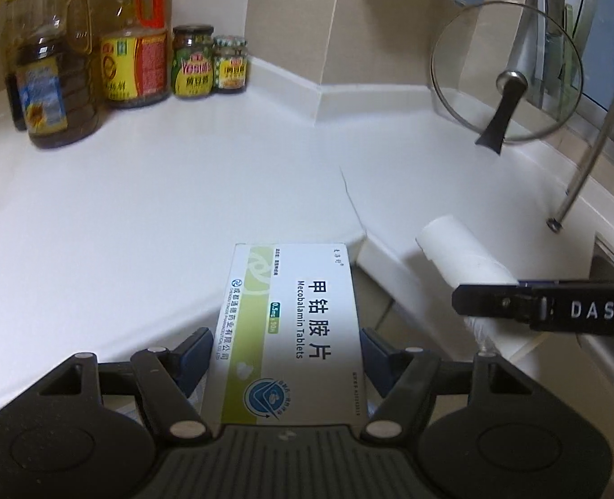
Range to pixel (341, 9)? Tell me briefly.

37.4cm.

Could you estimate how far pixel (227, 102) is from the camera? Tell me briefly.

About 49.9cm.

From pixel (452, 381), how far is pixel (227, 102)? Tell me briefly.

About 52.5cm.

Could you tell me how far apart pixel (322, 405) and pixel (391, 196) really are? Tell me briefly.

I get 29.2cm.

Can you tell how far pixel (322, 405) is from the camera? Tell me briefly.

I'd estimate 12.1cm.

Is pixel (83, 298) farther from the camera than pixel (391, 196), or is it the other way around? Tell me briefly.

The farther one is pixel (391, 196).

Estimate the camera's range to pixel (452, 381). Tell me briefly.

I'd say 8.8cm.

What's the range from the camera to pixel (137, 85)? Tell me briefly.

About 41.7cm.

